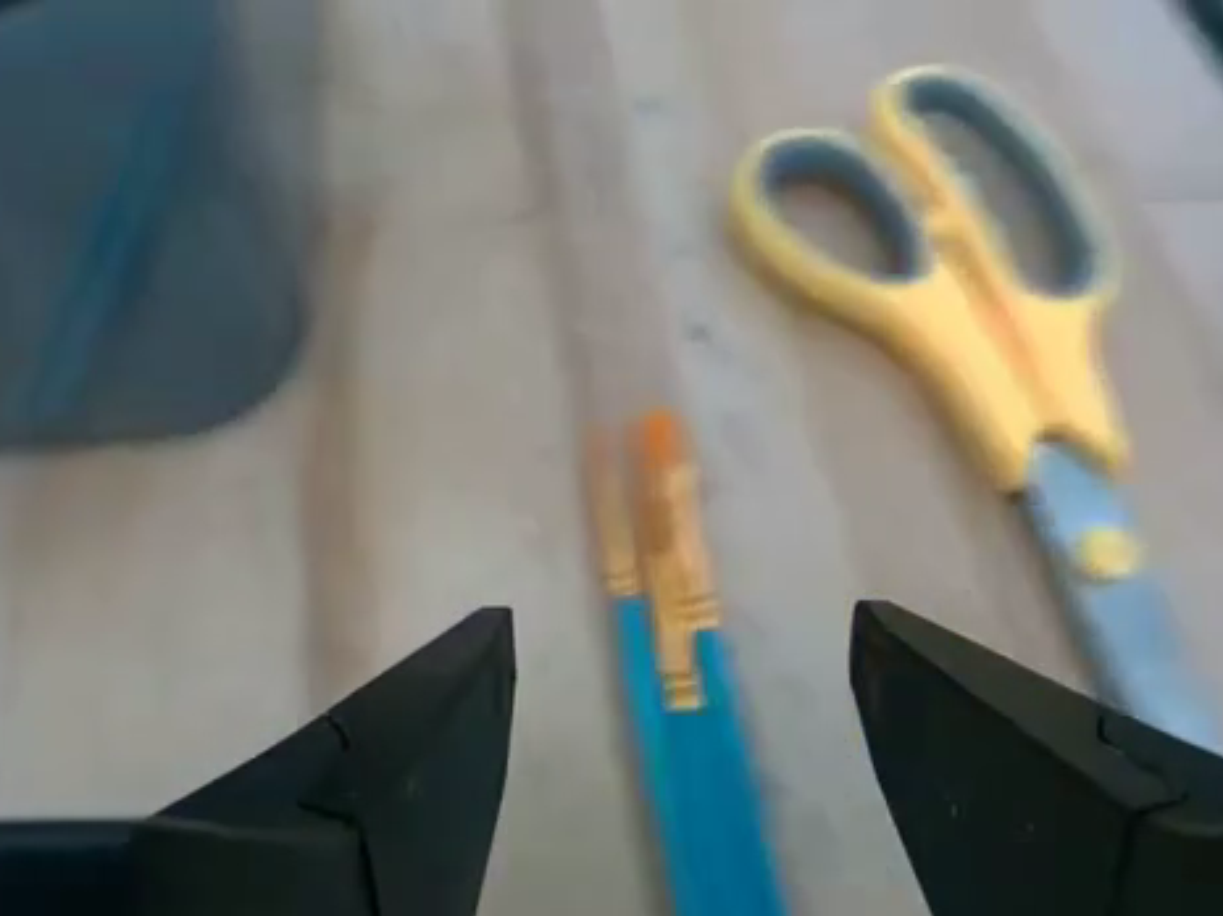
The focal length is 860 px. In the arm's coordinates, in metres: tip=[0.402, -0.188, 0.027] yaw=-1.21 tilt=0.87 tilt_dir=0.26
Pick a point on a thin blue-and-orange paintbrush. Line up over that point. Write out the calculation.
Thin blue-and-orange paintbrush: pixel (669, 656)
Going straight down, the gripper lands at: (641, 694)
Error right in the image ≈ 0.005 m
Error up in the image ≈ 0.007 m
Image right, in the arm's axes = (cos(yaw), sin(yaw)) = (cos(-1.21), sin(-1.21)) = (0.353, -0.936)
Image up, in the arm's axes = (-sin(yaw), cos(yaw)) = (0.936, 0.353)
Move = error right · image right + error up · image up = 0.005 · (0.353, -0.936) + 0.007 · (0.936, 0.353) = (0.008, -0.002) m
Goal = tip + move = (0.402, -0.188) + (0.008, -0.002) = (0.410, -0.190) m
Length of the move = √(0.008² + (-0.002)²) = 0.008 m
Lined up already (within 0.02 m)? 0.008 < 0.02, so yes
